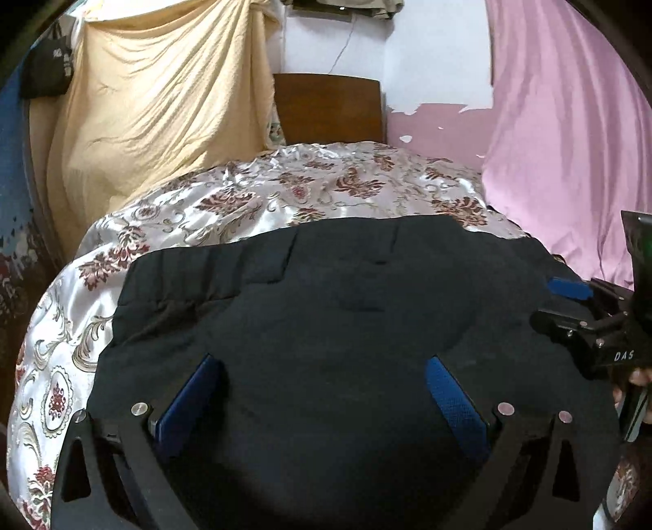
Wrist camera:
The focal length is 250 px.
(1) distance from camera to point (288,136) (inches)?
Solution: 50.6 in
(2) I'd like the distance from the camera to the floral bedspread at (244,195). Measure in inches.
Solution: 22.1 in
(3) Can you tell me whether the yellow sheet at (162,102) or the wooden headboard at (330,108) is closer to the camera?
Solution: The yellow sheet
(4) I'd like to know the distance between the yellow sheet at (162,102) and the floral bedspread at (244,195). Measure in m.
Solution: 0.793 m
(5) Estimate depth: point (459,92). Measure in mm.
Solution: 822 mm
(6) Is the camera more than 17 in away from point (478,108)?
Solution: Yep
